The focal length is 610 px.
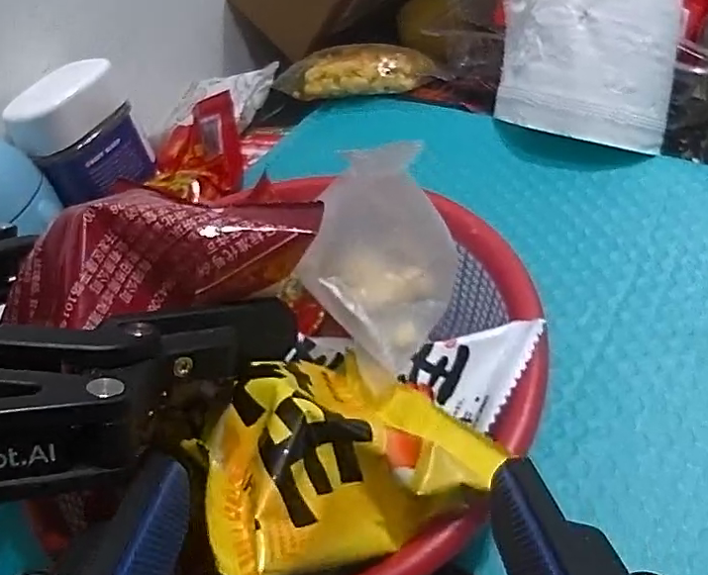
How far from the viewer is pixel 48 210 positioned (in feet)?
1.003

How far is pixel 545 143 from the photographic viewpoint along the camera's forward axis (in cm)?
29.5

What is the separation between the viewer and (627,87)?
253mm

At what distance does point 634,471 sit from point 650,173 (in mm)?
146

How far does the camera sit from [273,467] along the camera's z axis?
0.413ft

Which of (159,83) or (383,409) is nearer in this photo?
(383,409)

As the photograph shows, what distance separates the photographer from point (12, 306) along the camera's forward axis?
15.7 centimetres

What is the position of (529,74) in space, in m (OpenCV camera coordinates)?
(0.087, -0.106, 0.281)

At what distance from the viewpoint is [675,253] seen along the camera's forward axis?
0.754 feet

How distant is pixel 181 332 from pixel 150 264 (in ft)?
0.068

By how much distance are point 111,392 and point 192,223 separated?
0.183 feet

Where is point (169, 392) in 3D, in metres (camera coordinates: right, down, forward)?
(-0.041, 0.023, 0.131)

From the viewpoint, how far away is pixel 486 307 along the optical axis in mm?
188

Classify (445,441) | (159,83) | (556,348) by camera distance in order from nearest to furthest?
(445,441)
(556,348)
(159,83)

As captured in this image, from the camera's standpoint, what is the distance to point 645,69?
0.819ft

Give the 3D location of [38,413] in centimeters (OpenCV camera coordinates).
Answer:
(-5.2, 2.0, 9.0)

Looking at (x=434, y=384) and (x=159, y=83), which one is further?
(x=159, y=83)

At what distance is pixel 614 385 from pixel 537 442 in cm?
3.6

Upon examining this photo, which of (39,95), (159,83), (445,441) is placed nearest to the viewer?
(445,441)

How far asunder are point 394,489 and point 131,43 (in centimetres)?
38.1

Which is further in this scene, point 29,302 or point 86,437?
point 29,302

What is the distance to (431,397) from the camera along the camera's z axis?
16.2 cm
